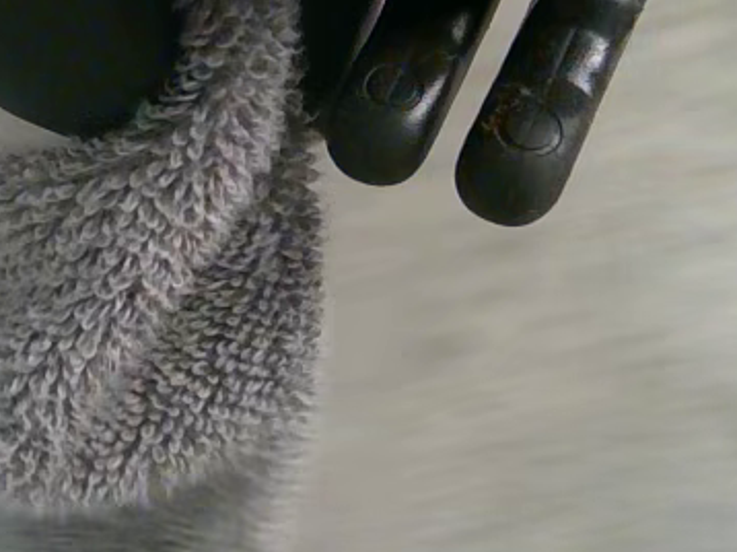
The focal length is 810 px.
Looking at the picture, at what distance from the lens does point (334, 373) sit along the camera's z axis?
1.892 ft

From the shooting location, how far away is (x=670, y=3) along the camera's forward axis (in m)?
0.605

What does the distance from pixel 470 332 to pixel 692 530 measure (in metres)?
0.181

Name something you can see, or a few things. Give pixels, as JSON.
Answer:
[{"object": "towel", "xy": [87, 336]}]

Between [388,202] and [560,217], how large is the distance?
0.394ft

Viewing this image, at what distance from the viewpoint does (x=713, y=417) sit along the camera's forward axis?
1.850 feet

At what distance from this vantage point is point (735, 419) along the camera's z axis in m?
0.563

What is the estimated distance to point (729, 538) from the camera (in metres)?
0.553

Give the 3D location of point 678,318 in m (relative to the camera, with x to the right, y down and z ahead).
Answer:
(0.204, 0.027, 0.573)

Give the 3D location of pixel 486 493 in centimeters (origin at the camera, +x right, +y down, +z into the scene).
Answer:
(7.6, 14.2, 56.2)

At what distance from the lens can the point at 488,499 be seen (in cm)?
56.2

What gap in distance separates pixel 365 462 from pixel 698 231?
0.903 ft

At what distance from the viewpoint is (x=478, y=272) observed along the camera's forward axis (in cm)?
58.2

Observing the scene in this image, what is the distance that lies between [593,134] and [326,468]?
300 mm

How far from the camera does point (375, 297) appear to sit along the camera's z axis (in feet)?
1.911
